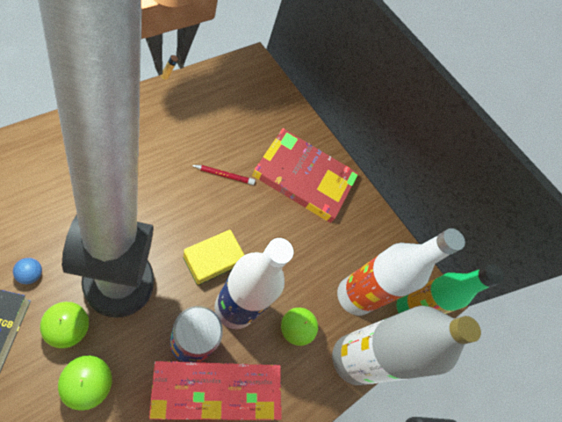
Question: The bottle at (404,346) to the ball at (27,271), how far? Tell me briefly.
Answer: Around 0.574 metres.

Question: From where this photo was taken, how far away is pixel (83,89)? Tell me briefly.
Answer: Around 0.304 metres.

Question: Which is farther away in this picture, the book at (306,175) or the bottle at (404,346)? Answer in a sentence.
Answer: It's the book.

